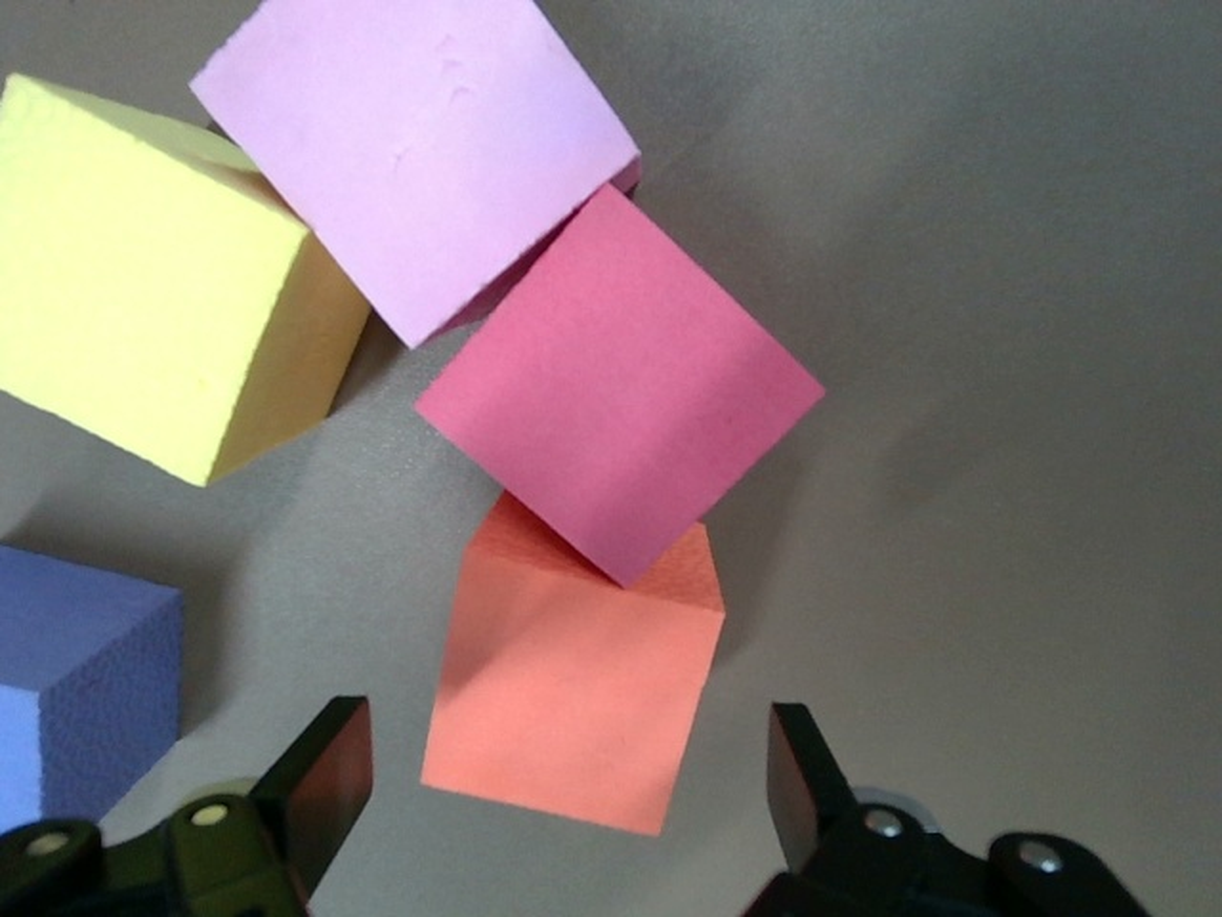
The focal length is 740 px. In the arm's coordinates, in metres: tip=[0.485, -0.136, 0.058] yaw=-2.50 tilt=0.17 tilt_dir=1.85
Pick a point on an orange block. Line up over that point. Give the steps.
Orange block: pixel (575, 673)
Where the gripper would land: (574, 727)
Gap right in the picture: about 0.001 m
Gap up in the picture: about 0.014 m
Picture right, in the arm's axes = (cos(yaw), sin(yaw)) = (cos(-2.50), sin(-2.50)) = (-0.801, -0.598)
Picture up, in the arm's axes = (-sin(yaw), cos(yaw)) = (0.598, -0.801)
Move = gap right * picture right + gap up * picture up = 0.001 * (-0.801, -0.598) + 0.014 * (0.598, -0.801) = (0.008, -0.012) m
Goal = tip + move = (0.485, -0.136) + (0.008, -0.012) = (0.493, -0.148) m
Length of the move = sqrt(0.008^2 + (-0.012)^2) = 0.014 m
Lined up to begin with (within 0.02 m)? 0.014 < 0.02, so yes
